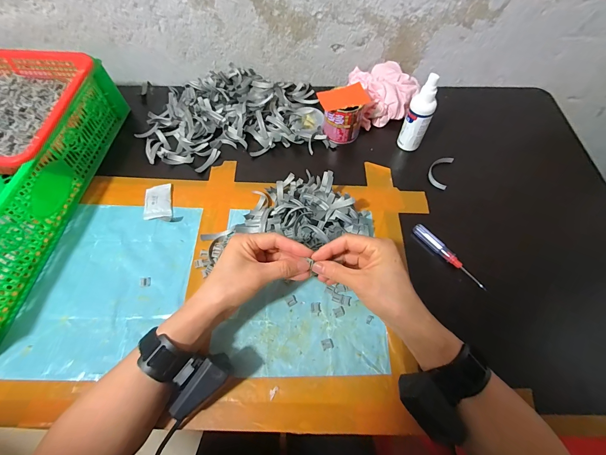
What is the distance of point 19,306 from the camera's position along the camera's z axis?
1.271 feet

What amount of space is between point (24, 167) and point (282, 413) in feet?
1.45

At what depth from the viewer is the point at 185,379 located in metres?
0.30

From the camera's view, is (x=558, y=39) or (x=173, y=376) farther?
(x=558, y=39)

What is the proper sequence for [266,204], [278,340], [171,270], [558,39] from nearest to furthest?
[278,340] < [171,270] < [266,204] < [558,39]

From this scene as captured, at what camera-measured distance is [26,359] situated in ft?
1.16

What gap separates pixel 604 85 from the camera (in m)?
0.61

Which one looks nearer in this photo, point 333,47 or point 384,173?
point 384,173

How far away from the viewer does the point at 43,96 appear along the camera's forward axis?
1.639ft

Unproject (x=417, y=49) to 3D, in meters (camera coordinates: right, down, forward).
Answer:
(0.214, -0.334, 0.550)

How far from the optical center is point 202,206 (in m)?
0.47

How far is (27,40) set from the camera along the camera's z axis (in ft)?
1.80

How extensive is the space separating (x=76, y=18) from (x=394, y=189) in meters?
0.63

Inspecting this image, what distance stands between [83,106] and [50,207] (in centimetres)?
17.3

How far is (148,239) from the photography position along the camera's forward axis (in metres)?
0.43

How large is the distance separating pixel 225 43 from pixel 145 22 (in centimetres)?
13.9

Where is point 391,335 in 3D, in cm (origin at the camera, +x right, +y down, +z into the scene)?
(11.1, 13.6, 36.5)

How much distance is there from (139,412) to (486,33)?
755 millimetres

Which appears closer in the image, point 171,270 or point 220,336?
point 220,336

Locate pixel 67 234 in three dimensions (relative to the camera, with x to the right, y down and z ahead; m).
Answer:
(-0.351, 0.011, 0.438)

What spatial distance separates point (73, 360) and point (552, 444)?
518 mm

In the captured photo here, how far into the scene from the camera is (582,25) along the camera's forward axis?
1.694 ft

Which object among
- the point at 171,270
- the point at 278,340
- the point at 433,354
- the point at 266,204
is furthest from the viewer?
the point at 266,204
